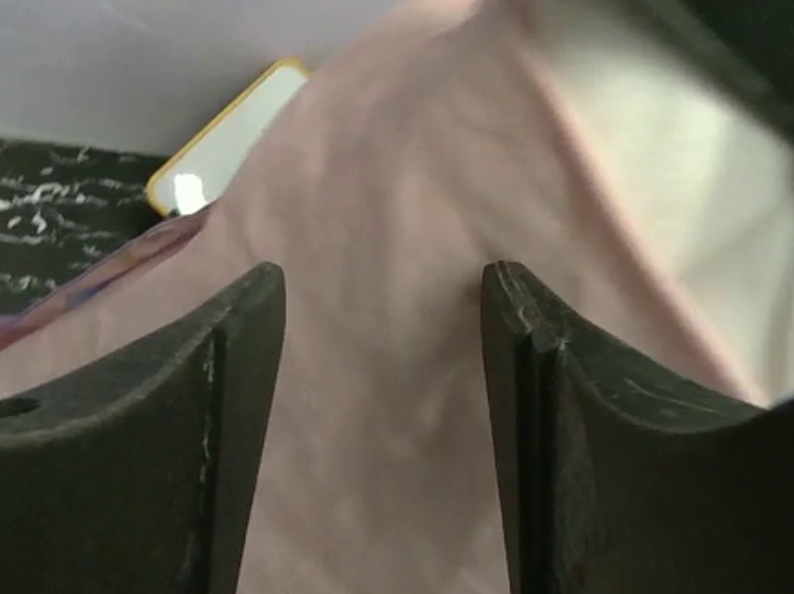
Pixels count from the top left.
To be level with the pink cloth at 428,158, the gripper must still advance 21 millimetres.
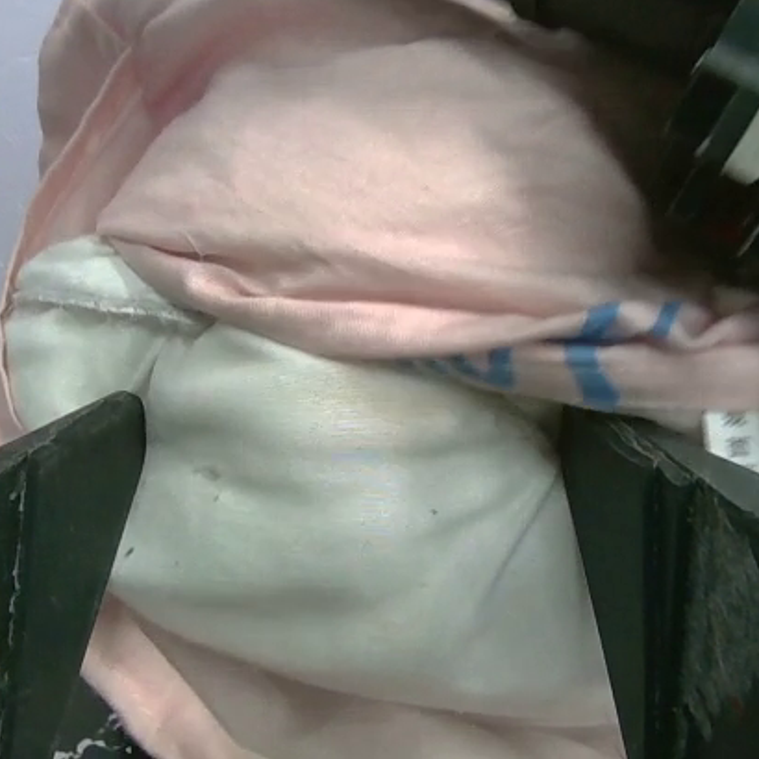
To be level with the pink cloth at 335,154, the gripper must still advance 24 millimetres.
